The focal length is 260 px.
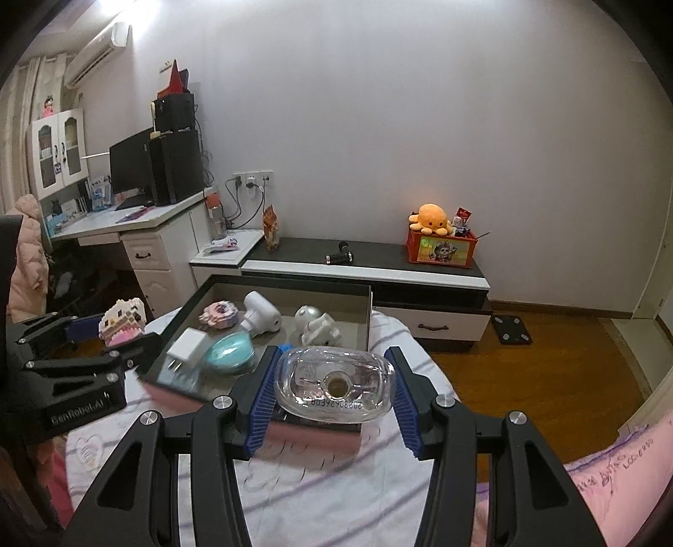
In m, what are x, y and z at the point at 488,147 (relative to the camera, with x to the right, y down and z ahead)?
(0.815, -0.730, 1.013)

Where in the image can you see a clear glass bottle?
(337, 385)

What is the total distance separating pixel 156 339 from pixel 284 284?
0.906 ft

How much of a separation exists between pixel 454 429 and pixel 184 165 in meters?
1.455

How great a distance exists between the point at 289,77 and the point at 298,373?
140.3 cm

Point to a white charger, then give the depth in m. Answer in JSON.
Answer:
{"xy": [185, 347], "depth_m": 0.283}

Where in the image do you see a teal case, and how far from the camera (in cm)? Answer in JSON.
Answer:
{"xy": [231, 351], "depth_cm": 30.8}

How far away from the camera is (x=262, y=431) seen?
3.02 inches

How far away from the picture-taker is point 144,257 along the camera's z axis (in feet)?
3.341

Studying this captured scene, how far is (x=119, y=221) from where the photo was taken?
3.217 ft

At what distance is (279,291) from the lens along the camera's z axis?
1.396 feet

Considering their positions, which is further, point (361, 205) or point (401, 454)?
point (361, 205)

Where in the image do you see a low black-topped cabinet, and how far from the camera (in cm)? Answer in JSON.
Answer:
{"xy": [370, 261], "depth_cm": 122.2}

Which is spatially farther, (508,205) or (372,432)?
(508,205)

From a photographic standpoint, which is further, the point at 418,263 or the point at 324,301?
the point at 418,263

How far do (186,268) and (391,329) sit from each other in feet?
3.786

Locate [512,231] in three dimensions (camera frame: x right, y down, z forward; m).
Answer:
(1.065, -0.333, 1.234)

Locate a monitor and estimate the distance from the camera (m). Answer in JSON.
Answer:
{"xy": [131, 168], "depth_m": 1.137}

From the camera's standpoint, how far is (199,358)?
29.1 cm

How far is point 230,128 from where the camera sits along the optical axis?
1146 millimetres

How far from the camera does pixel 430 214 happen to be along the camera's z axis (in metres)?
1.093

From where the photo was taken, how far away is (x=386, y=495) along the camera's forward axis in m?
0.191
